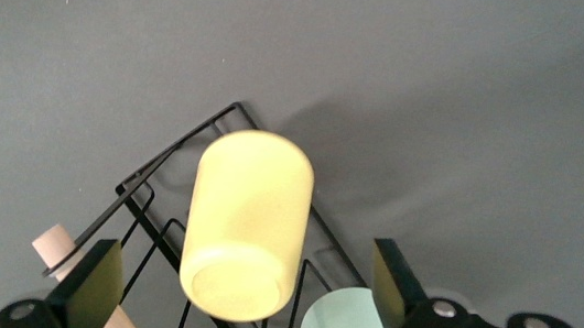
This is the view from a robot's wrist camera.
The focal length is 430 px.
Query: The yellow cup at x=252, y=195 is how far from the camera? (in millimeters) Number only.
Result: 220
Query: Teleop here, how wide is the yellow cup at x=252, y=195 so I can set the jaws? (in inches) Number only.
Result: 2.4
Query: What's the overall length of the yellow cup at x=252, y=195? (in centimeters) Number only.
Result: 10.2
